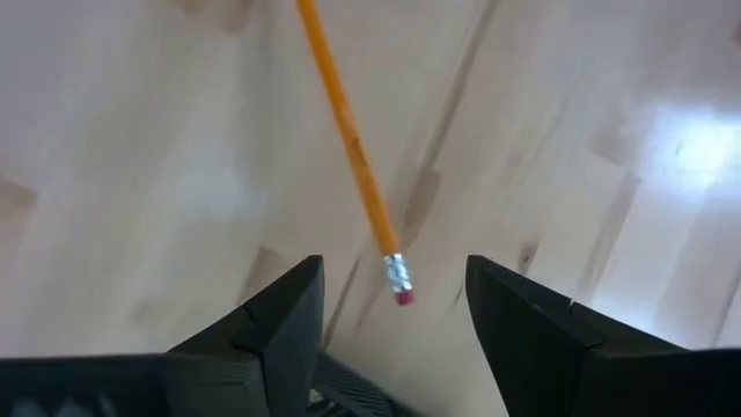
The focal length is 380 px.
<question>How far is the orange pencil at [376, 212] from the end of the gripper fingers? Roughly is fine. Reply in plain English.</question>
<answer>Measured at the fingertips, my distance to the orange pencil at [376, 212] is 71 mm.</answer>
